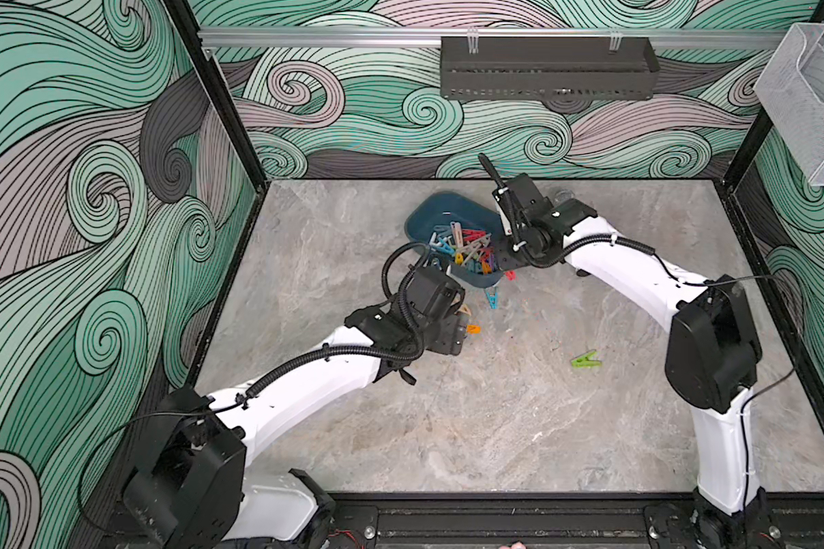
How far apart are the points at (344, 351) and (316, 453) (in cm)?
38.9
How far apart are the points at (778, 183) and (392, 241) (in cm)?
86.6
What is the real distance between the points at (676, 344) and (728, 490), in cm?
23.9
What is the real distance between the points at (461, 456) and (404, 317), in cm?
32.7
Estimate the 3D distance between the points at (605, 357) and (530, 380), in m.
0.15
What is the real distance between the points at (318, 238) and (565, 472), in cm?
70.0
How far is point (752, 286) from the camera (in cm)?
104.0
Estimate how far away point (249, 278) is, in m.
1.05
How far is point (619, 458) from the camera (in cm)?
82.6
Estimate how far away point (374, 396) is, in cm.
89.1
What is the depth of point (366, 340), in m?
0.57
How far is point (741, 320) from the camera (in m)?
0.54
